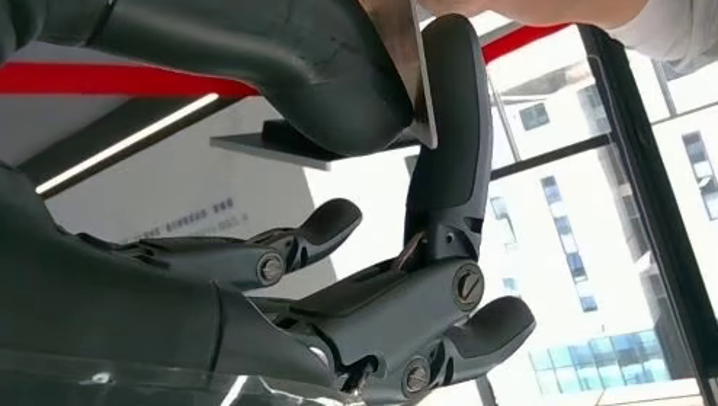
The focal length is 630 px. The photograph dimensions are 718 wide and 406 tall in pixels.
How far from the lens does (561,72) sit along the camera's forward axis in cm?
371.4

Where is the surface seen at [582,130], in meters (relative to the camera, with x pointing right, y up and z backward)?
(1.359, 0.442, -3.673)

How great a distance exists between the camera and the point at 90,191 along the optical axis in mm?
4241

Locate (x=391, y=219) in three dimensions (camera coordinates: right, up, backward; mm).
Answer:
(210, -92, -3832)

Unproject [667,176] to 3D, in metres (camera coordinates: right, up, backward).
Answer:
(1.684, 0.141, -3.259)

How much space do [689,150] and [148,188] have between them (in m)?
3.158

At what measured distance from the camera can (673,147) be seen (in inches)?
130.44

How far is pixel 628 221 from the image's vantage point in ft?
11.742

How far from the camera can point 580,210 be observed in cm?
372.5

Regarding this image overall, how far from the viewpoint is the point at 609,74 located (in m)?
3.323

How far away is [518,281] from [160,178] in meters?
2.308

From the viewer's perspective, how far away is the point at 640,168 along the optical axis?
3.284 metres

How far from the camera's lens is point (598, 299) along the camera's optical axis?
147.50 inches

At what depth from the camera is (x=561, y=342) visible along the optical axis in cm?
391.7
